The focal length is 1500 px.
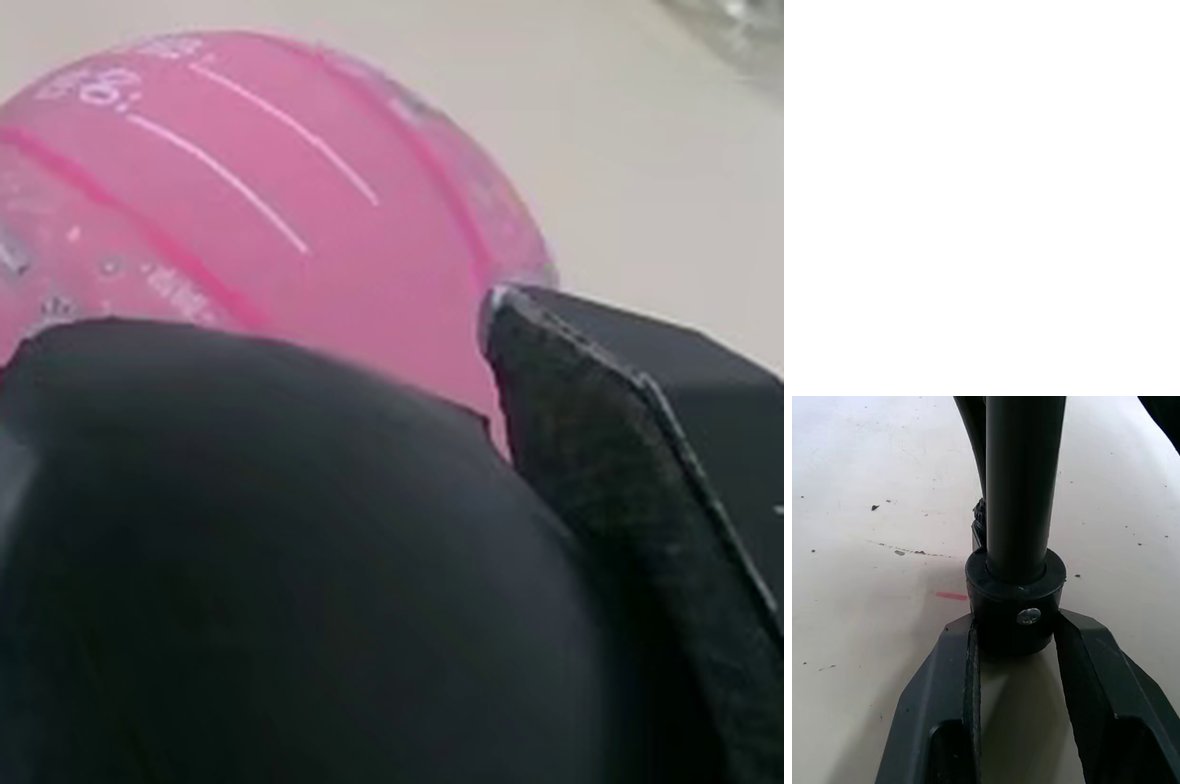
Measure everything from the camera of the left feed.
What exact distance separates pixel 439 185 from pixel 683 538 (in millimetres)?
268

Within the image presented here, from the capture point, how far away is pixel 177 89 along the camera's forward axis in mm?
331

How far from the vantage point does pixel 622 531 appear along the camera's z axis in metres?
0.08

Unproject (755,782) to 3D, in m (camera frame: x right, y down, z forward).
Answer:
(0.015, 0.016, 0.068)

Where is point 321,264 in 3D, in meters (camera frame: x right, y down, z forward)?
(-0.015, -0.027, 0.312)

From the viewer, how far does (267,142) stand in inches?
12.69

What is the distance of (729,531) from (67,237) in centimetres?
25.8

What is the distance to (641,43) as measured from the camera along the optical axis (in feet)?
2.29

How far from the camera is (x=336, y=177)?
1.056ft

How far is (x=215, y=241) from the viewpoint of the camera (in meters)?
0.31

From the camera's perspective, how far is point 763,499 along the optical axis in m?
0.07

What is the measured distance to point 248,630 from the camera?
6.3 centimetres

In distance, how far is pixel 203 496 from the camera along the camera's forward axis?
0.07 metres

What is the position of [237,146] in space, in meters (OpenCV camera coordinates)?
(-0.033, -0.053, 0.320)
